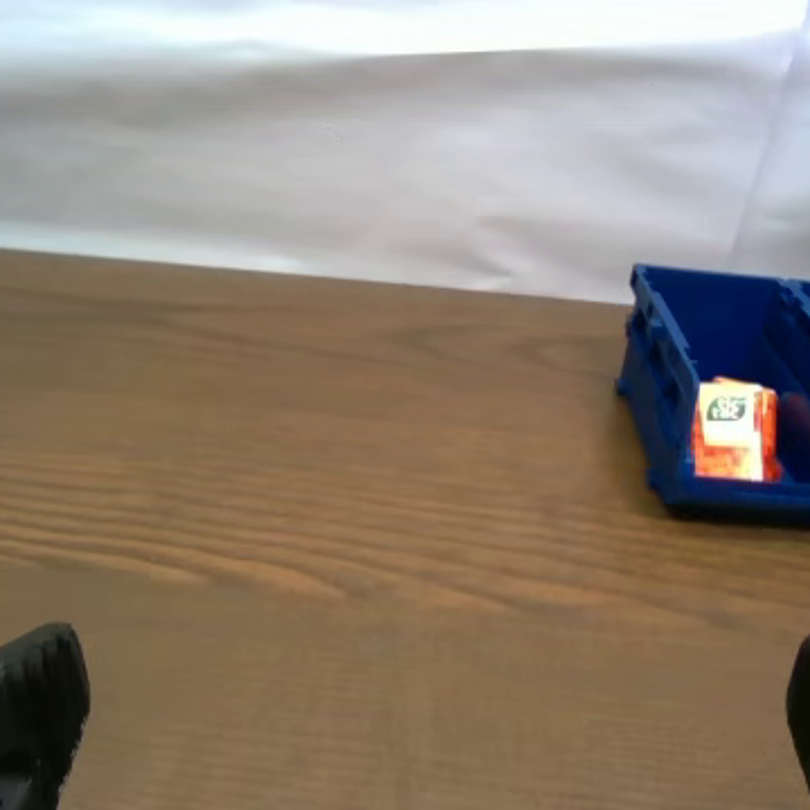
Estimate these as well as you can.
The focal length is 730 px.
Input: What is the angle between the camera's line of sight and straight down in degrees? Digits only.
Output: 58
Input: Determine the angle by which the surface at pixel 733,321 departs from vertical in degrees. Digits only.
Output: 3
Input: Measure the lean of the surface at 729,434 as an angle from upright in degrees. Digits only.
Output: 44
